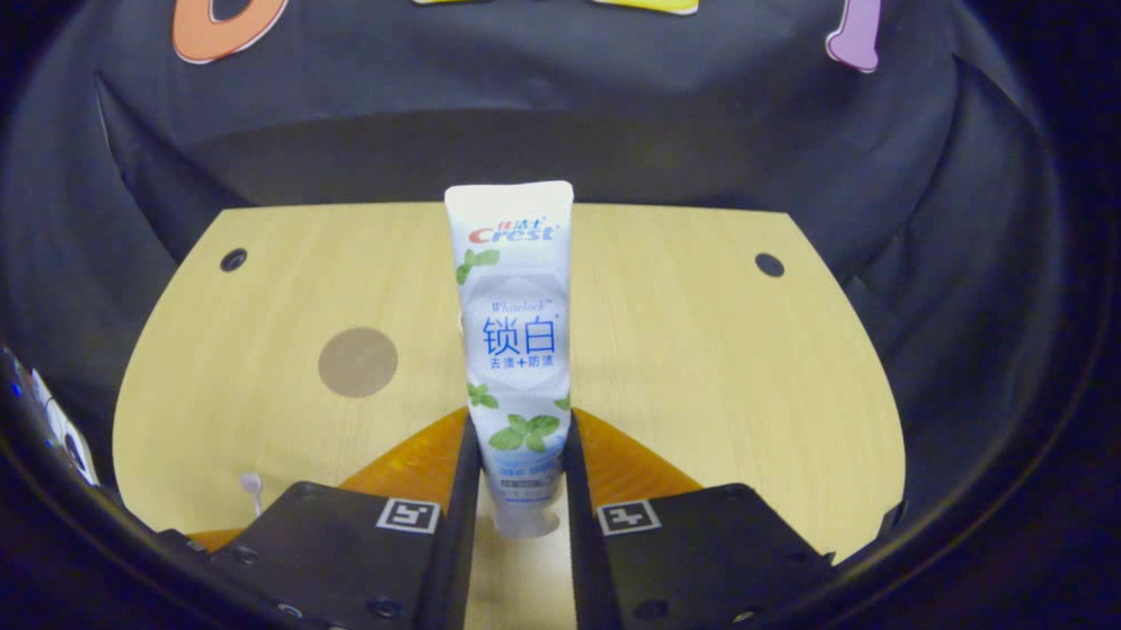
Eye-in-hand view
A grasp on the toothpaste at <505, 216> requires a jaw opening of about 31 mm.
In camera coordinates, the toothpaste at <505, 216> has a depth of 105 mm.
